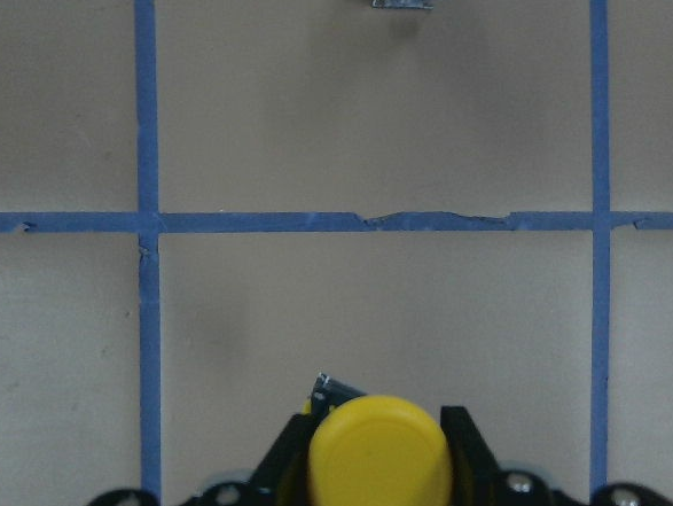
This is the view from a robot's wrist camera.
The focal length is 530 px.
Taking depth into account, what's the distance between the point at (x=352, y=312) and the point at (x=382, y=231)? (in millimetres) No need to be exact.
45 mm
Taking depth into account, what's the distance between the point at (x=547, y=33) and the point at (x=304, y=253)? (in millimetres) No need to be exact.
171 mm
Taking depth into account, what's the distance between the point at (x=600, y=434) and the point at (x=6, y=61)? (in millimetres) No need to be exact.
360 mm
